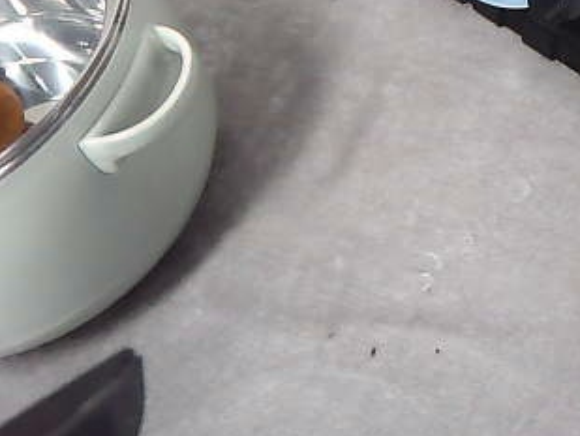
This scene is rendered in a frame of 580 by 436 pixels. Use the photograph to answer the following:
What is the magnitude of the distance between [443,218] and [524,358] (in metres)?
0.089

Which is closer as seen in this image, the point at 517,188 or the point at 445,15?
the point at 517,188

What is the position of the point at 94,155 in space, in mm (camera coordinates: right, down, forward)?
(-87, -29, 391)

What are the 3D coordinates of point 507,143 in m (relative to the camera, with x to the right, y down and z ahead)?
(0.122, -0.042, 0.467)

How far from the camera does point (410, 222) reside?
45.8 centimetres

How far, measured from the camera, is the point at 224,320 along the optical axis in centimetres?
46.0

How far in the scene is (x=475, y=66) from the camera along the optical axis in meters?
0.502

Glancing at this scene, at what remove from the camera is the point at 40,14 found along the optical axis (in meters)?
0.518

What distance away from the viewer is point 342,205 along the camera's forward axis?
476mm

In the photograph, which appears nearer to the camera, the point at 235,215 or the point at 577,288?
the point at 577,288

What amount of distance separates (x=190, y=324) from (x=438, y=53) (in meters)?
0.220

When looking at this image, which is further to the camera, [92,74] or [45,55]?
[45,55]

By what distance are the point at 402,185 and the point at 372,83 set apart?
8.0 centimetres

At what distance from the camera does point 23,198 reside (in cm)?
38.5

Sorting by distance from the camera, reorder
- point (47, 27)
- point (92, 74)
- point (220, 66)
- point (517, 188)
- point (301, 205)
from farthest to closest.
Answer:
1. point (220, 66)
2. point (47, 27)
3. point (301, 205)
4. point (517, 188)
5. point (92, 74)

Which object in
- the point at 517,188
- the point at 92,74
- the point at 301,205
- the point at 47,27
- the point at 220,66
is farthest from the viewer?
the point at 220,66

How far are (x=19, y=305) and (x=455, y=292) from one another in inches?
8.35

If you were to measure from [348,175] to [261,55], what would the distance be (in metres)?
0.120

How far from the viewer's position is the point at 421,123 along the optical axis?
1.611ft

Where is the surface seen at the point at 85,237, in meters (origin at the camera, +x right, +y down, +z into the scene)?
(-0.097, 0.009, 0.419)

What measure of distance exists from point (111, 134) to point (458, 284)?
185 mm

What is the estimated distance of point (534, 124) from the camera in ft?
1.536

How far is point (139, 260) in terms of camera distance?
0.451m
